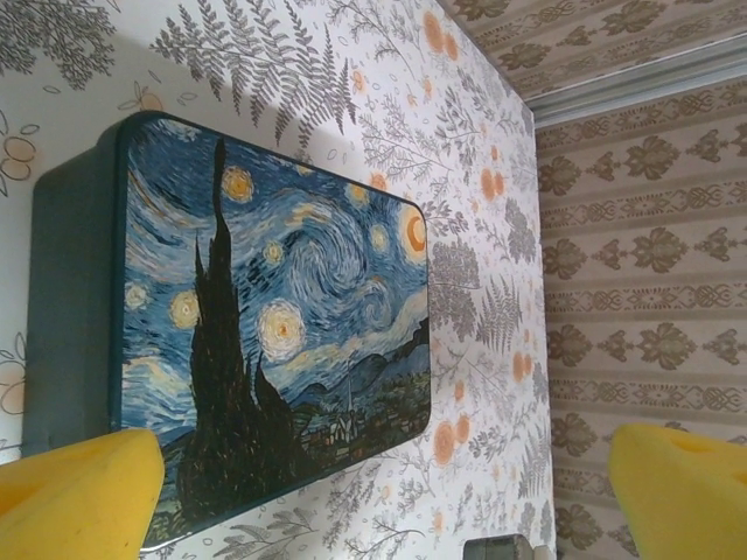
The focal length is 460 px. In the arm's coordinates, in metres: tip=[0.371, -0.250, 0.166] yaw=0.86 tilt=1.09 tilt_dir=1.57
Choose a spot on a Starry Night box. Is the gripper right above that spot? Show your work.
Starry Night box: pixel (229, 298)
Where the gripper would land: (181, 421)
Offset right in the image ≈ 0.014 m
Offset up in the image ≈ 0.039 m
Image right, in the arm's axes = (cos(yaw), sin(yaw)) = (cos(0.86), sin(0.86)) = (0.652, 0.758)
Image up, in the arm's axes = (-sin(yaw), cos(yaw)) = (-0.758, 0.652)
Move = offset right * image right + offset up * image up = 0.014 * (0.652, 0.758) + 0.039 * (-0.758, 0.652) = (-0.020, 0.036) m
New position = tip + move = (0.371, -0.250) + (-0.020, 0.036) = (0.351, -0.214) m
Distance to move = sqrt((-0.020)^2 + 0.036^2) = 0.041 m
Lined up (within 0.02 m)? 0.041 >= 0.02, so no
